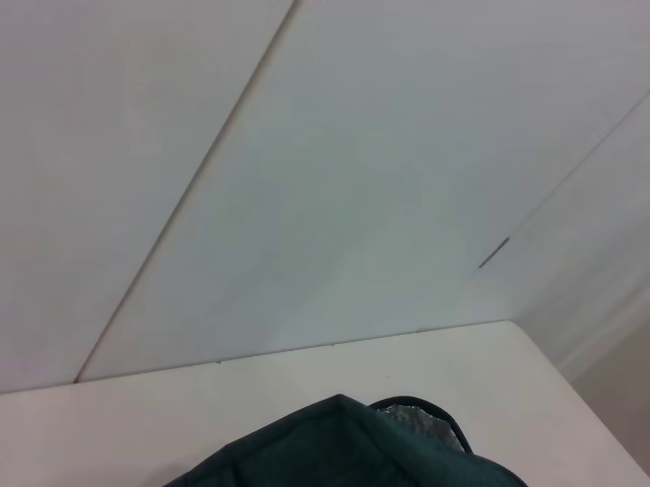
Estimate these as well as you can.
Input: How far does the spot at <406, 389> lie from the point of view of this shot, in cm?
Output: 59.8 cm
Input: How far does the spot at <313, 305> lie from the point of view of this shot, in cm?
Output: 49.8 cm
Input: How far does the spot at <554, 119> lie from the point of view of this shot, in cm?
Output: 46.4 cm
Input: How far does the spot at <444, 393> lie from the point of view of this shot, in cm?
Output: 62.9 cm
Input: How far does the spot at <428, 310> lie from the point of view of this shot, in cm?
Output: 64.6 cm
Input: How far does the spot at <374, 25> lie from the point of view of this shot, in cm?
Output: 30.0 cm
